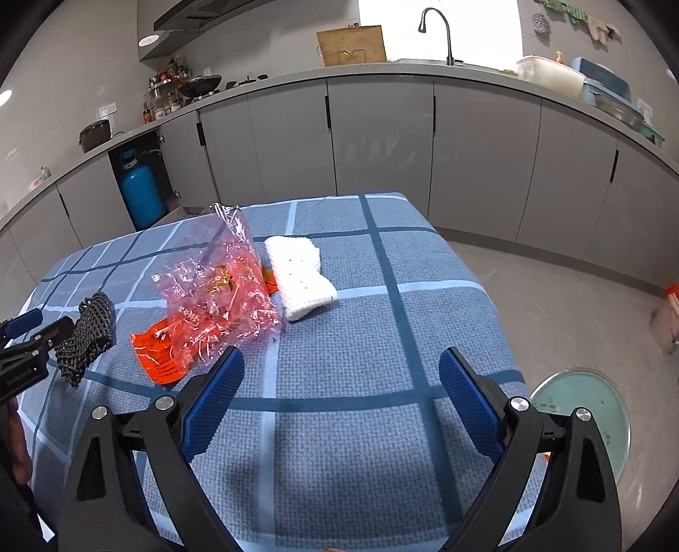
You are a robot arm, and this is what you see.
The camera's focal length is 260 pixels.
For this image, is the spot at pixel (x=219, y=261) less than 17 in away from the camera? Yes
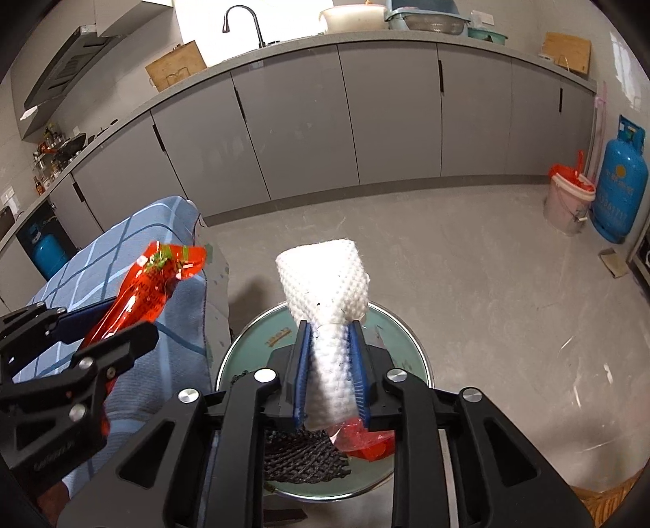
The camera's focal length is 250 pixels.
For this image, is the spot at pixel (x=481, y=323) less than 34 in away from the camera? Yes
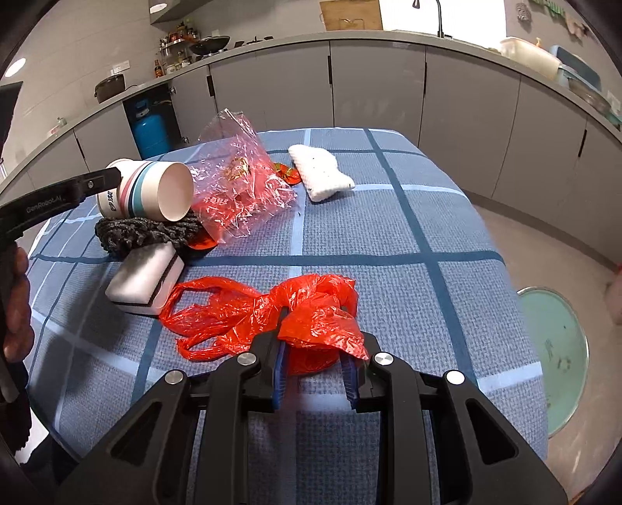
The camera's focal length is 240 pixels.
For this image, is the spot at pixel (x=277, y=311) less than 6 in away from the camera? Yes
